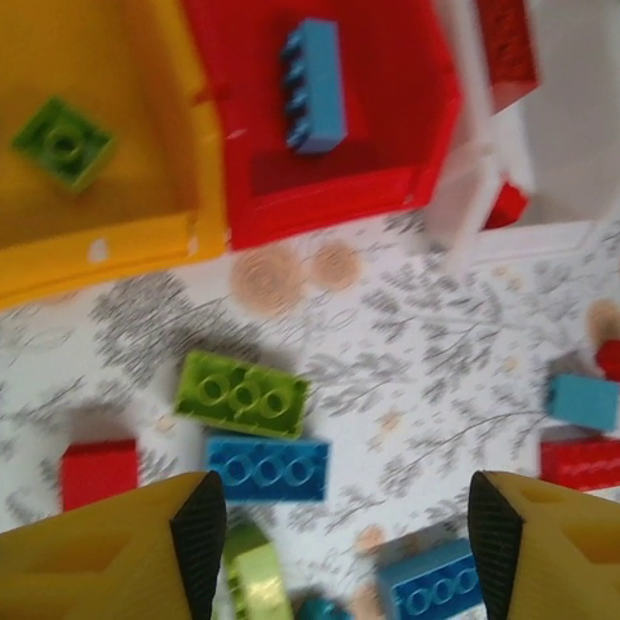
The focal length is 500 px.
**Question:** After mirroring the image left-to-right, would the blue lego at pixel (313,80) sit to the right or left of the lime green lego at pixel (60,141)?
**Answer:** Left

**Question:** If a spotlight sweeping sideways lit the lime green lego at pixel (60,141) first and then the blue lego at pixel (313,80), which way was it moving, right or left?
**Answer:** Right

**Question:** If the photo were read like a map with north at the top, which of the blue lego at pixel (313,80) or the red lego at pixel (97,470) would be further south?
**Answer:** The red lego

